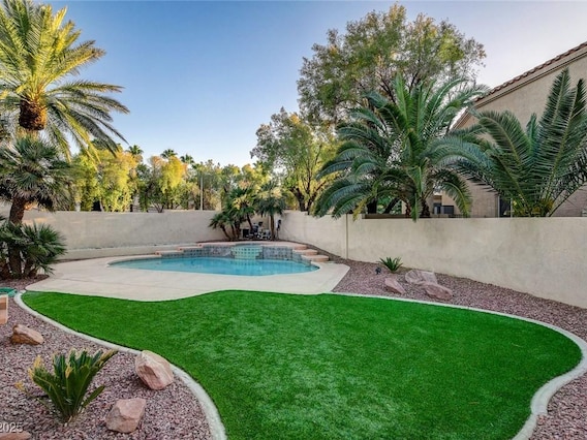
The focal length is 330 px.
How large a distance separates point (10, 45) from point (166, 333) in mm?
13081

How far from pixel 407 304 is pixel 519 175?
4406mm

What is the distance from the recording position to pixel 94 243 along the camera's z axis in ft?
59.0

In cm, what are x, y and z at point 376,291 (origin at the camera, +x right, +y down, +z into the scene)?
(225, 195, 880)

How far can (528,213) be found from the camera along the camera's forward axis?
27.8ft

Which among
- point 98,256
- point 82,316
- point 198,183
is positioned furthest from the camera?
point 198,183

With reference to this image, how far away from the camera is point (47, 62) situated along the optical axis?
12489mm

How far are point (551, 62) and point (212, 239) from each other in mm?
21290

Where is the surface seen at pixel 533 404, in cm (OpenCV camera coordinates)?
(271, 208, 365)

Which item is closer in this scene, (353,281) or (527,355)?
(527,355)

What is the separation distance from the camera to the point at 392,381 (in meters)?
4.05

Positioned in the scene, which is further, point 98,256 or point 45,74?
point 98,256

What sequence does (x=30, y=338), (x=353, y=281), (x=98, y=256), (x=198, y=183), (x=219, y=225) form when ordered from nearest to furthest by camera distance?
(x=30, y=338) → (x=353, y=281) → (x=98, y=256) → (x=219, y=225) → (x=198, y=183)

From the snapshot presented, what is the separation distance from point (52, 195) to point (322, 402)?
1160 centimetres

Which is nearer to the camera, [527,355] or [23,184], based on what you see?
[527,355]

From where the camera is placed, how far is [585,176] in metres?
7.92

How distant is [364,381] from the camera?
13.3 ft

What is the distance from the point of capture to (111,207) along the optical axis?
1114 inches

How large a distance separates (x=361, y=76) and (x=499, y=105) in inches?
238

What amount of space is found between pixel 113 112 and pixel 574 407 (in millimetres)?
17630

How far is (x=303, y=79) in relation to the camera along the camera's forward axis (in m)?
17.7

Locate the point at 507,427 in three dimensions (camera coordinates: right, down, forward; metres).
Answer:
(2.14, 2.07, 3.23)

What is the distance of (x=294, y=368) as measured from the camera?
14.4 ft
